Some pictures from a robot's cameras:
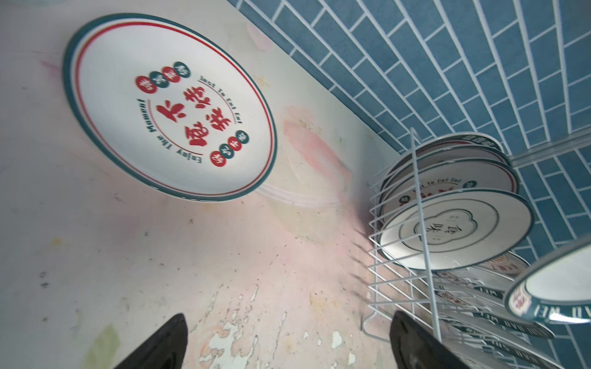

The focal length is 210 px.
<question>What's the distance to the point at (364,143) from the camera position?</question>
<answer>The depth is 50.5 cm.</answer>
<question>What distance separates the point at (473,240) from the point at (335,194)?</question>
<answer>The distance is about 23.0 cm.</answer>
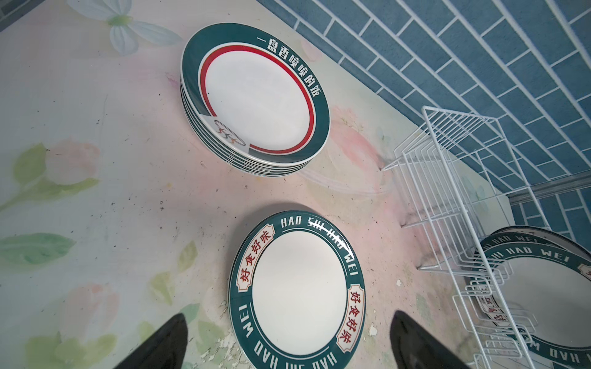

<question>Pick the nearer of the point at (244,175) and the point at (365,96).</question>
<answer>That would be the point at (244,175).</answer>
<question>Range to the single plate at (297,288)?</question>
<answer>26.5 cm.</answer>
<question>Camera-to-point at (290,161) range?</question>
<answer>Approximately 25.0 cm.</answer>
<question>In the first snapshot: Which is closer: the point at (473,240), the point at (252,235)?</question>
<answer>The point at (252,235) is nearer the lens.</answer>
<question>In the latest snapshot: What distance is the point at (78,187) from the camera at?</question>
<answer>It's 19.8 cm away.</answer>
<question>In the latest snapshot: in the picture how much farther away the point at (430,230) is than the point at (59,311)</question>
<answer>26.5 cm, approximately.</answer>
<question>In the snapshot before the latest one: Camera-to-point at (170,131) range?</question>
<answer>21.5 cm or so.</answer>
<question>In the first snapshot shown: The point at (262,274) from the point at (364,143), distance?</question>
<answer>My estimate is 40.6 cm.</answer>
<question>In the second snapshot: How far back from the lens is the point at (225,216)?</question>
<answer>The camera is 25.1 cm from the point at (225,216).</answer>
